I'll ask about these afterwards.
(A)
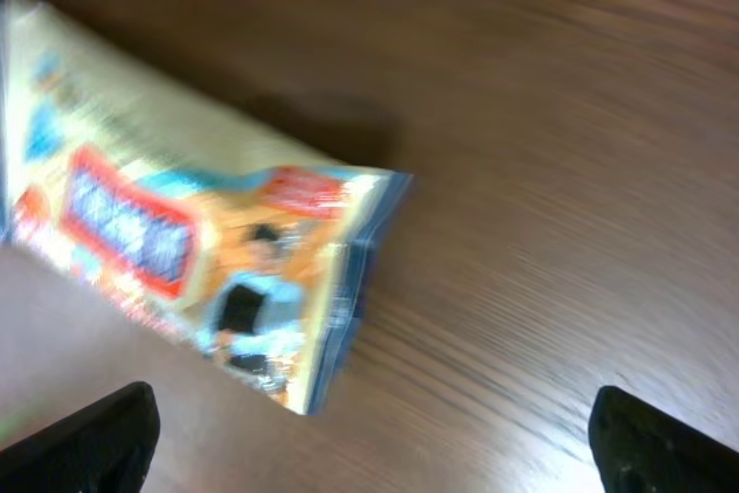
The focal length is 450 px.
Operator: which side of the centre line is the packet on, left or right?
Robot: left
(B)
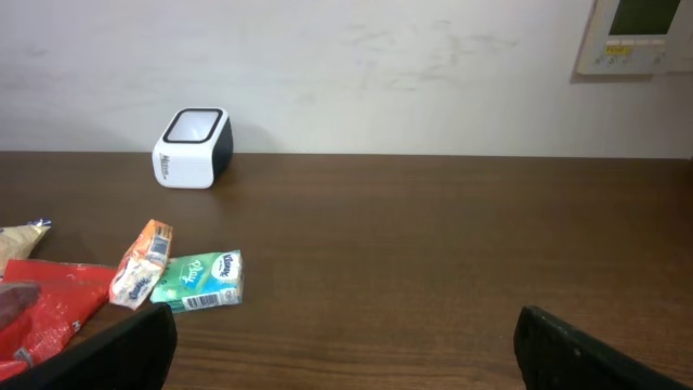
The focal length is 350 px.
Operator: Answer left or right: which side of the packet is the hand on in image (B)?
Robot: right
